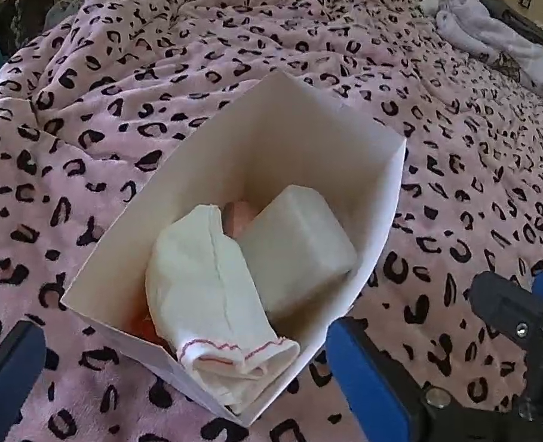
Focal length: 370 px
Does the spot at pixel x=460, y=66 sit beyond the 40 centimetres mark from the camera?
Yes

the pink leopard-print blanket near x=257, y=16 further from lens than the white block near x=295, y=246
Yes

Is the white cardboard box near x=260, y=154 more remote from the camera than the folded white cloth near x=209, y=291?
Yes

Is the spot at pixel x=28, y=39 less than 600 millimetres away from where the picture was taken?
No

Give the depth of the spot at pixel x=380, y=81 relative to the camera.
62.2 centimetres

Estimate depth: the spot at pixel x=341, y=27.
71.9 centimetres

